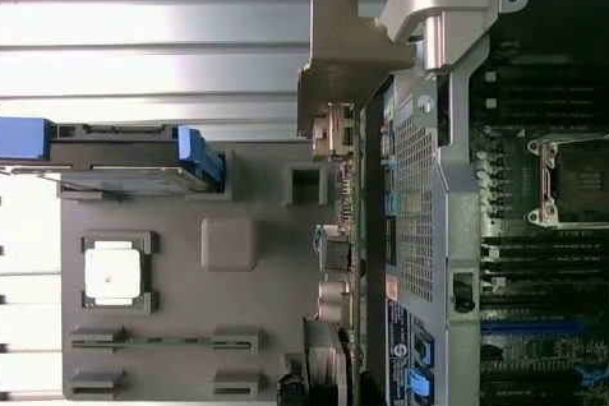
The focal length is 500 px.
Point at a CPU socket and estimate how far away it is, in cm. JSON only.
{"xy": [590, 171], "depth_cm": 39.7}
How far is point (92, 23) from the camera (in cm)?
40.4
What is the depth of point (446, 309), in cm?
24.9
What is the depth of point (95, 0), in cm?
40.3
